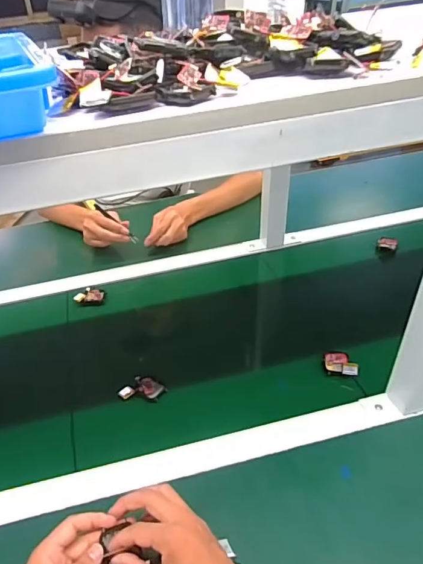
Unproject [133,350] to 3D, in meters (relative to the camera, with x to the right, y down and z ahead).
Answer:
(-0.223, 0.189, 1.190)

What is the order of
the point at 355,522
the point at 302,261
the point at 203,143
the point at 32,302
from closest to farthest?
1. the point at 203,143
2. the point at 355,522
3. the point at 32,302
4. the point at 302,261

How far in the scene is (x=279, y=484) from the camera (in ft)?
1.71

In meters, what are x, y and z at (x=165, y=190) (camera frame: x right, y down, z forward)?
(-0.127, -0.243, 1.134)

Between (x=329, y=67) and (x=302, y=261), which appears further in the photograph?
(x=302, y=261)

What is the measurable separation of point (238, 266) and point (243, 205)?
0.14 metres

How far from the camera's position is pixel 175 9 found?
0.52m

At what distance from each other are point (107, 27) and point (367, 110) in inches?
25.09

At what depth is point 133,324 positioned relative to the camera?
1.19 meters

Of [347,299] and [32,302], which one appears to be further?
[347,299]

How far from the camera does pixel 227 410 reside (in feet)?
2.01

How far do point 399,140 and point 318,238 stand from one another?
0.52 metres

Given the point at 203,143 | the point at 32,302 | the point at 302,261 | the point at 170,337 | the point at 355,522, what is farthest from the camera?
the point at 170,337

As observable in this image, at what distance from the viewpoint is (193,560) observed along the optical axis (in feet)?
1.25

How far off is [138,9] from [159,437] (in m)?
0.76

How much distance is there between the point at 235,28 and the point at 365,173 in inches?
31.83

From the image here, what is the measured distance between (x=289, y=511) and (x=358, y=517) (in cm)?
7.4

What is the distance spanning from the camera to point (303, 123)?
0.36 meters

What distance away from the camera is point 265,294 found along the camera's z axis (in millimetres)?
1022

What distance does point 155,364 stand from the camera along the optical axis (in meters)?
1.25

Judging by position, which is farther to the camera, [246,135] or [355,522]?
[355,522]

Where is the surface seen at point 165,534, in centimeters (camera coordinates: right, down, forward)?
(-4.4, 22.9, 39.0)

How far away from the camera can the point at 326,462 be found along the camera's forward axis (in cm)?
53.6
